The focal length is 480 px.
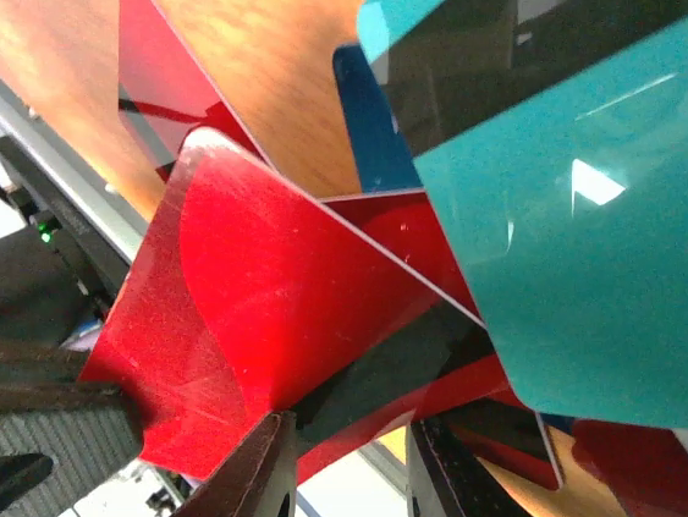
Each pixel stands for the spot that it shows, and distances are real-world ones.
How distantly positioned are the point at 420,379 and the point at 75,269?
21.2cm

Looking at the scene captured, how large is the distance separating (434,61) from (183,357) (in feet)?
0.225

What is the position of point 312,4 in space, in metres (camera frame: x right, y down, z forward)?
(-0.004, -0.033, 0.063)

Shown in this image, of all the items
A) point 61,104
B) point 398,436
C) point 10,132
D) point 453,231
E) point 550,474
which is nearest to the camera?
point 453,231

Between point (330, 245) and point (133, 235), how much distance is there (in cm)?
18.5

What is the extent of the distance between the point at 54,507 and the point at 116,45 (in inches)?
4.00

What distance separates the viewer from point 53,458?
90mm

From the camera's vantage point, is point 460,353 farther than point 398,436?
No

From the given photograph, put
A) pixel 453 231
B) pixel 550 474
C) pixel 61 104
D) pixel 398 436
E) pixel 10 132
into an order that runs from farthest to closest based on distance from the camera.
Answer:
pixel 10 132
pixel 61 104
pixel 398 436
pixel 550 474
pixel 453 231

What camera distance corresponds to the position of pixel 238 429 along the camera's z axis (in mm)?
101

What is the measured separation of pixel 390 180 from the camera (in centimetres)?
6.8

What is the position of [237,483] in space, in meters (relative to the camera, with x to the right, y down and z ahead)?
(-0.014, 0.031, 0.065)

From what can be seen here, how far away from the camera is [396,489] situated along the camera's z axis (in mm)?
135

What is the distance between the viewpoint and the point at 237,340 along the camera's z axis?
0.277 feet

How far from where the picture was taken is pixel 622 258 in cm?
4.2

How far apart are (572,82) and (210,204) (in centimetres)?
4.5

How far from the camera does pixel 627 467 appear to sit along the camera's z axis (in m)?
0.062

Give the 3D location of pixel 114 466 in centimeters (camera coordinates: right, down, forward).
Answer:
(-4.6, 4.1, 9.5)

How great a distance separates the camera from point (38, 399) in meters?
0.087

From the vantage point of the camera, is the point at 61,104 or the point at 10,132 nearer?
the point at 61,104

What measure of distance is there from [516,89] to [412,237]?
2.8cm

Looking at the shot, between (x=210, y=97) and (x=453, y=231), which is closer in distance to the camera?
(x=453, y=231)

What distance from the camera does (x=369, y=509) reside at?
0.153 metres
